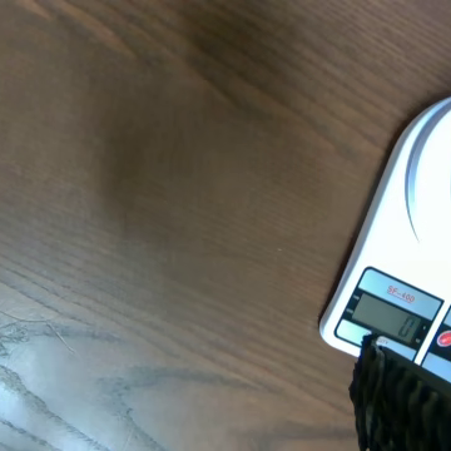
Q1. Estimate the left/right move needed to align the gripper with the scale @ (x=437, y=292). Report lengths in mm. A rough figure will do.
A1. 192 millimeters right to line up with the scale @ (x=437, y=292).

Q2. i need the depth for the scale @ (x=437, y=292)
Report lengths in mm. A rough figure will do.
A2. The scale @ (x=437, y=292) sits about 289 millimeters away.

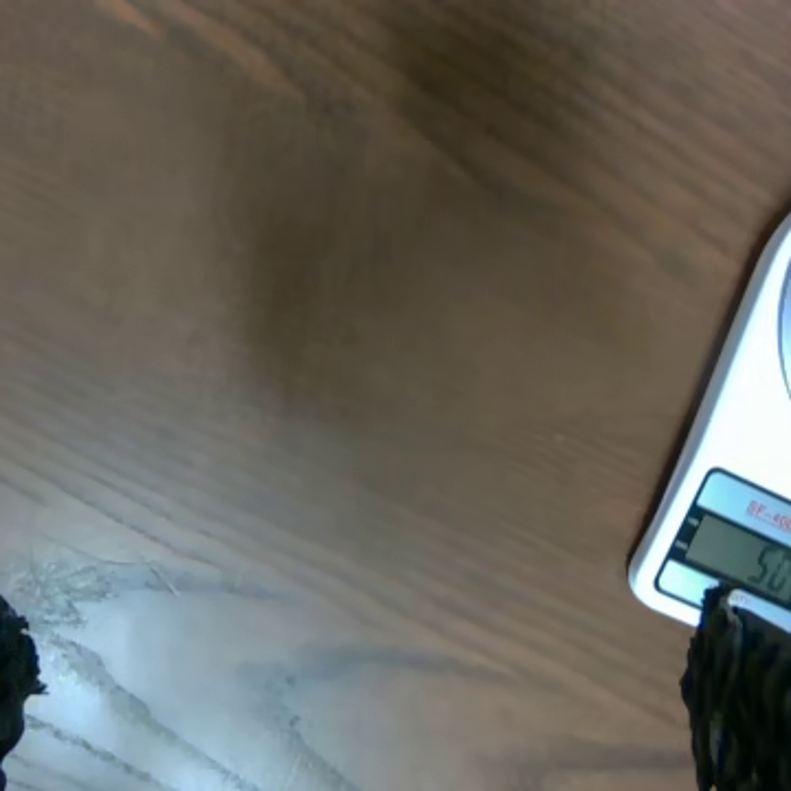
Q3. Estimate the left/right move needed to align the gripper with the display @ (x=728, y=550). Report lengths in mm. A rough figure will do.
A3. 145 millimeters right to line up with the display @ (x=728, y=550).

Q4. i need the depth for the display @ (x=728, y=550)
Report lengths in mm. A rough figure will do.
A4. The display @ (x=728, y=550) sits about 282 millimeters away.

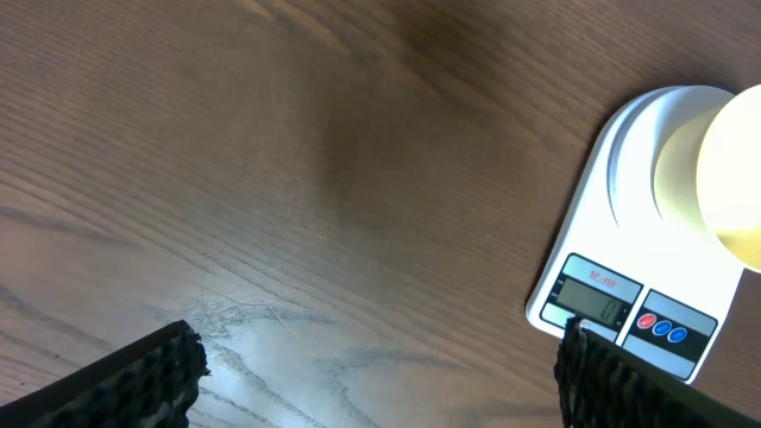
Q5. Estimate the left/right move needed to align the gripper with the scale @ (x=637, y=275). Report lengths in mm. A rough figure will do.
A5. 192 millimeters right to line up with the scale @ (x=637, y=275).

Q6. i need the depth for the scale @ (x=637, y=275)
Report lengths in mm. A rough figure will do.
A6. The scale @ (x=637, y=275) sits about 289 millimeters away.

